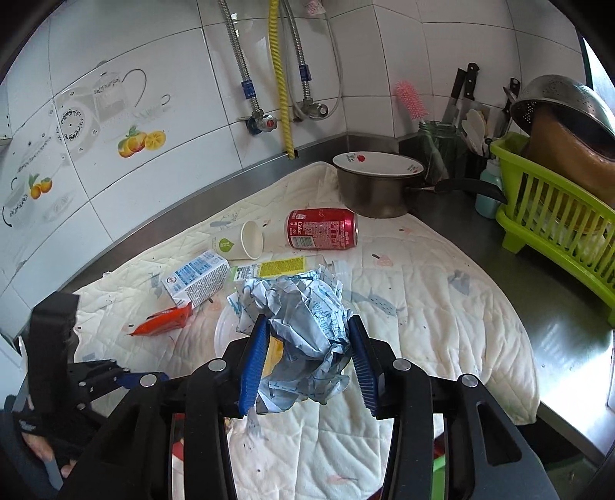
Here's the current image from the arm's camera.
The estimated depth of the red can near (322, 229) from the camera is 0.357 meters.
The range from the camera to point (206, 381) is 0.066 meters.
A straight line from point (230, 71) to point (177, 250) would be 0.395 meters long.
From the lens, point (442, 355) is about 0.216 meters away.
